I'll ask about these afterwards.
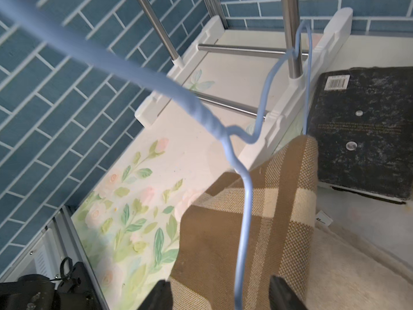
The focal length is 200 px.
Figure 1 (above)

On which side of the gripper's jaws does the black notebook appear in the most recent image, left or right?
right
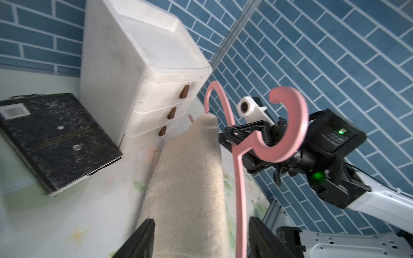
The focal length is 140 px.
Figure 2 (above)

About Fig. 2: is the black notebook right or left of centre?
left
